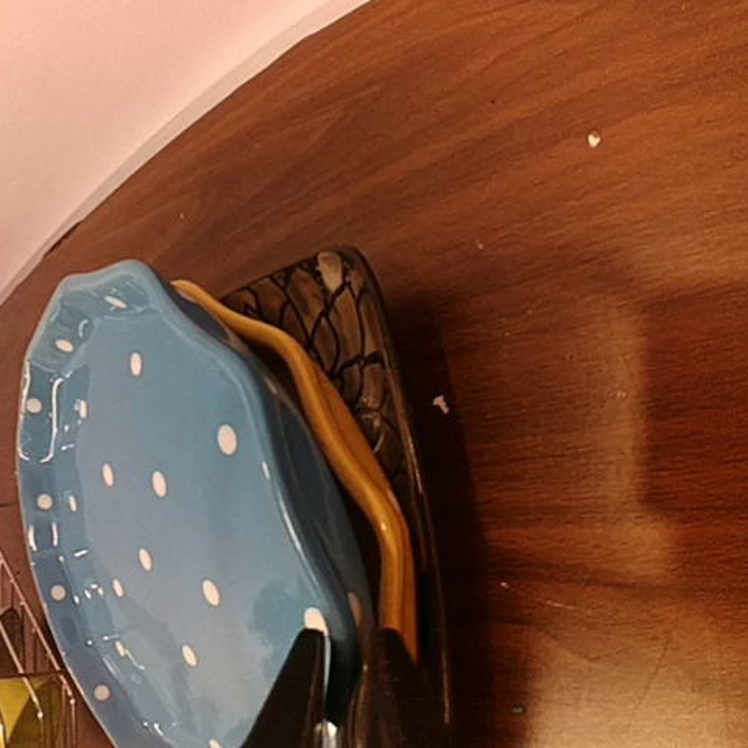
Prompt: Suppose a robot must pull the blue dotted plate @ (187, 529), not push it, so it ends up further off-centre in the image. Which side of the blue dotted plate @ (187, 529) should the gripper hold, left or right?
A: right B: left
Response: B: left

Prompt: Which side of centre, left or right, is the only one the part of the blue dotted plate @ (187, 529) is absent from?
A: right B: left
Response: A: right

